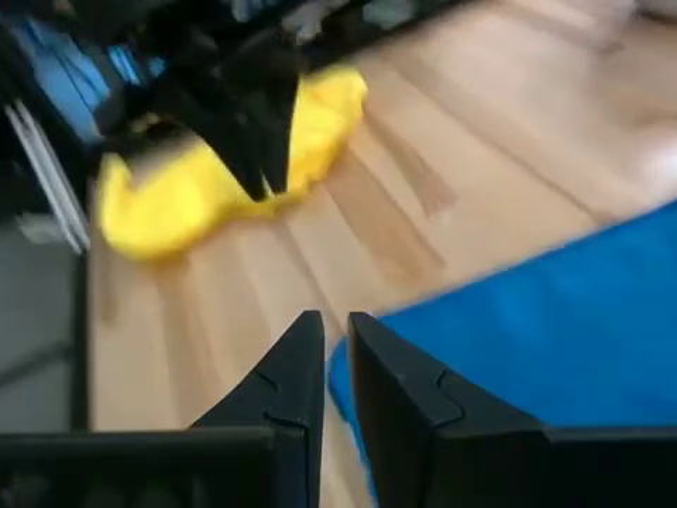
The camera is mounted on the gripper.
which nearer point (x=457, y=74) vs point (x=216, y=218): point (x=216, y=218)
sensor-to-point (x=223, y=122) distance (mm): 253
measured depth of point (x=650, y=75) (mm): 406
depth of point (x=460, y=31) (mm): 538
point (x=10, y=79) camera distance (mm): 422
